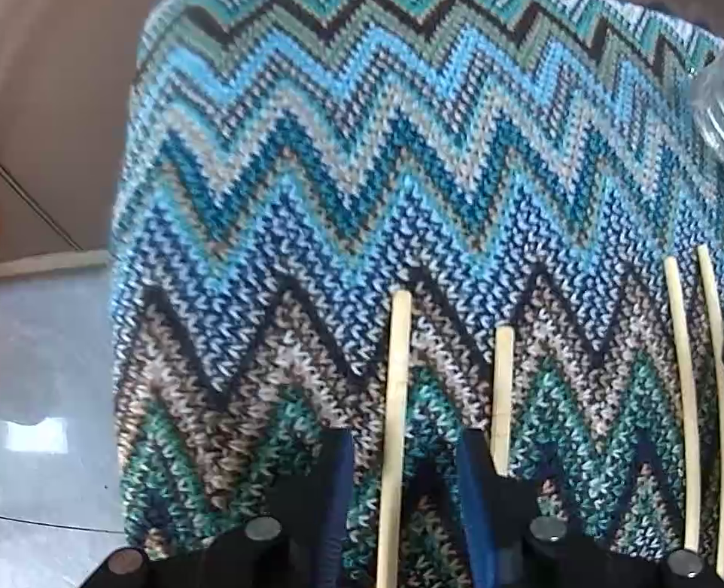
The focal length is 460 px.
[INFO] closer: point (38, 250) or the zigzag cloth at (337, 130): zigzag cloth at (337, 130)
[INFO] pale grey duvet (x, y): Pale grey duvet not visible.
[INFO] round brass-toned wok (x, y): No round brass-toned wok visible.
